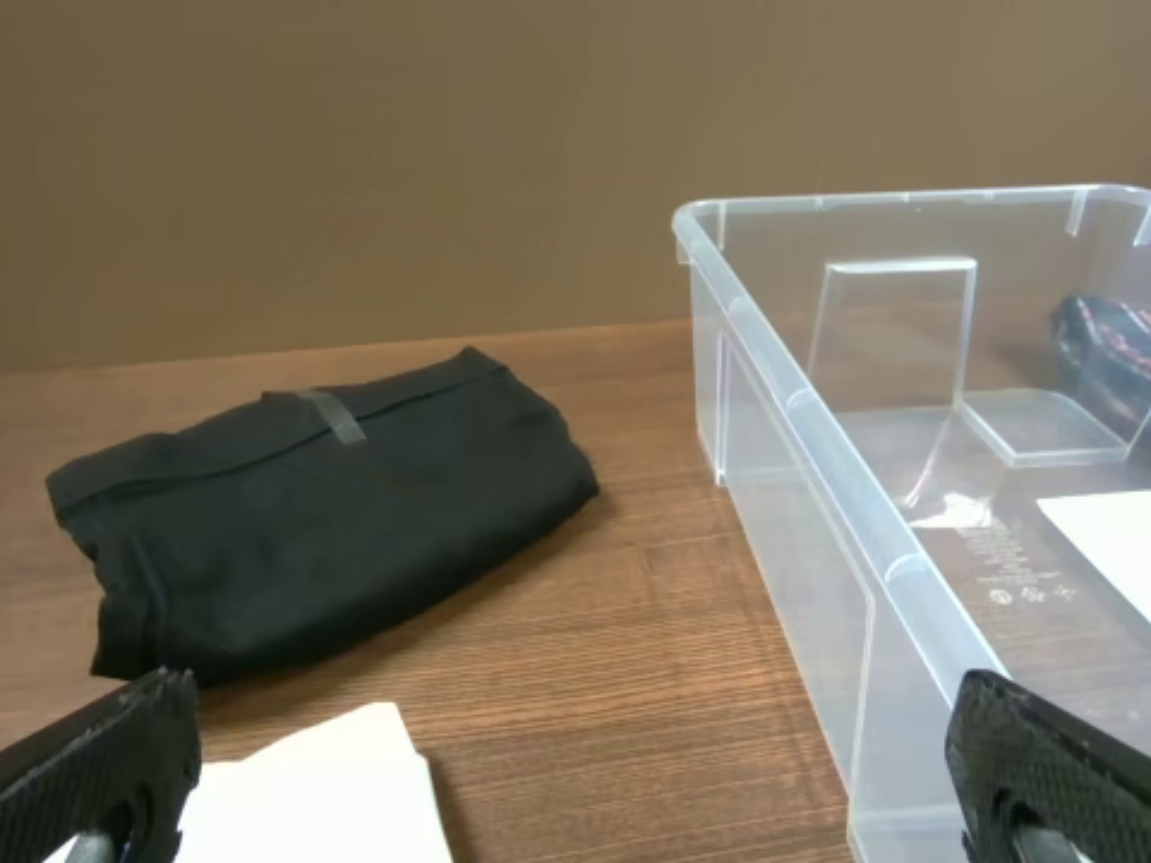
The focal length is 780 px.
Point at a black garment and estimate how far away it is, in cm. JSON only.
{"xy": [276, 538], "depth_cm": 34.2}
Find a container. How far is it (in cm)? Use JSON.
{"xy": [986, 351], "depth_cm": 49.1}
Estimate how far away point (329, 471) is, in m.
0.381
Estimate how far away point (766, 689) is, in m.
0.312
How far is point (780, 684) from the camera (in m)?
0.314
